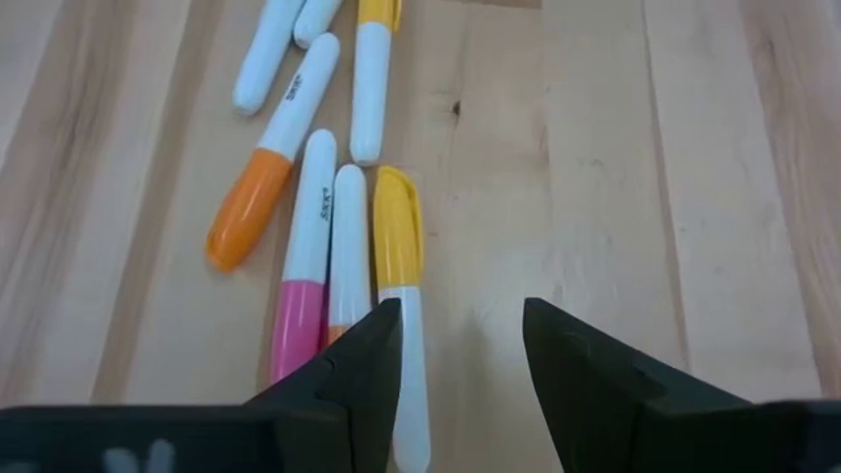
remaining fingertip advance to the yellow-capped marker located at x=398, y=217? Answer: roughly 27 millimeters
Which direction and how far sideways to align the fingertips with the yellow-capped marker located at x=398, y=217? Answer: 18 millimeters to the left
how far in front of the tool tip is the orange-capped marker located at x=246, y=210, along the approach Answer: roughly 25 millimeters
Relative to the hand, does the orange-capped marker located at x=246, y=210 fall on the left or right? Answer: left
